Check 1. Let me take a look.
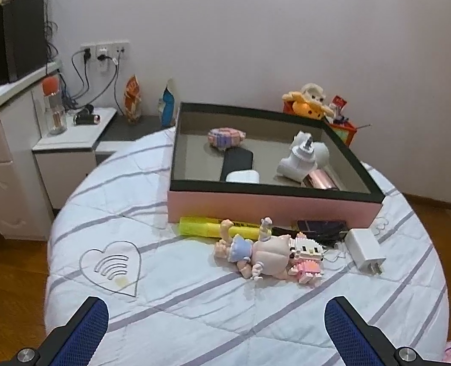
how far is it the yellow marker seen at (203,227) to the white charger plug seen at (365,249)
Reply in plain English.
The distance of the yellow marker seen at (203,227) from the white charger plug seen at (365,249) is about 0.20 m.
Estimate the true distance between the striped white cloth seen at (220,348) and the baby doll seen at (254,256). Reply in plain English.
Between the striped white cloth seen at (220,348) and the baby doll seen at (254,256), the distance is 0.10 m.
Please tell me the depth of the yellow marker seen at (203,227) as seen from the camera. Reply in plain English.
The distance from the camera to the yellow marker seen at (203,227) is 0.28 m.
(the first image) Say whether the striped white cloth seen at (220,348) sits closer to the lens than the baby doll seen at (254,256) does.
Yes
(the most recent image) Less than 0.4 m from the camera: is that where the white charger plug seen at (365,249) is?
Yes
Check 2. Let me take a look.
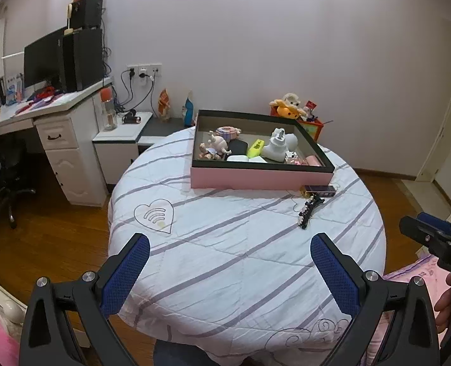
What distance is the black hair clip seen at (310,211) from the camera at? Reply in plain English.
The black hair clip seen at (310,211) lies at roughly 0.32 m from the camera.
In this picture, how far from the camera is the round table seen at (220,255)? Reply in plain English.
The round table seen at (220,255) is at a depth of 0.25 m.
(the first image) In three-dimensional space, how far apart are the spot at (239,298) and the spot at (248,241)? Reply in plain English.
A straight line from the spot at (239,298) to the spot at (248,241) would be 0.06 m long.
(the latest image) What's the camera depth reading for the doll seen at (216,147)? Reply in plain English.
In camera coordinates, the doll seen at (216,147) has a depth of 0.40 m.
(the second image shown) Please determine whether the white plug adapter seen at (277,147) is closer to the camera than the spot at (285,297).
No
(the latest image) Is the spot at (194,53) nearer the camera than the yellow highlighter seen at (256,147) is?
No
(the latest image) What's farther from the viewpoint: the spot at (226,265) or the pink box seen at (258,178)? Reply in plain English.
Of the spot at (226,265) and the pink box seen at (258,178), the more distant from the viewpoint is the pink box seen at (258,178).
